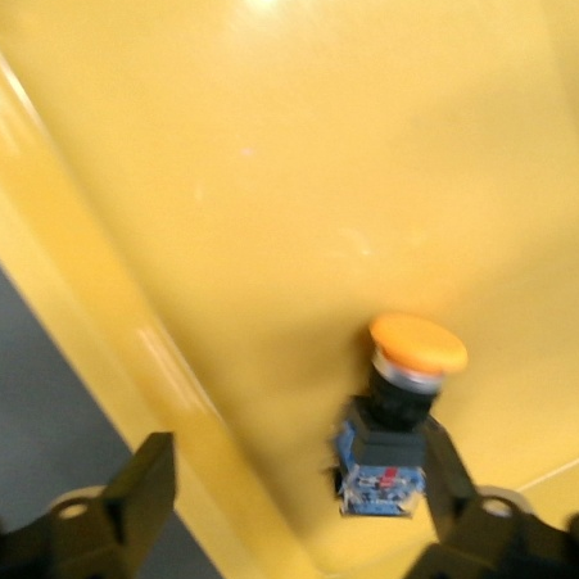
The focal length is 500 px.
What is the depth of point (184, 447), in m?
0.19
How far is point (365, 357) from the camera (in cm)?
21.5
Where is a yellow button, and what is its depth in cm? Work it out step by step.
Position in the image: (411, 342)
Endpoints: (370, 331), (466, 358)
Apparent size = sqrt((466 - 370)^2 + (358 - 331)^2) = 100 px
Actual size ≈ 3.8 cm
Distance from the camera = focal length * actual size / apparent size = 500 * 3.8 / 100 = 19.0 cm
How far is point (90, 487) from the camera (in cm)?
22.0
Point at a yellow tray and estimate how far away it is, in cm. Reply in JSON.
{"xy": [213, 168], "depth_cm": 18.5}
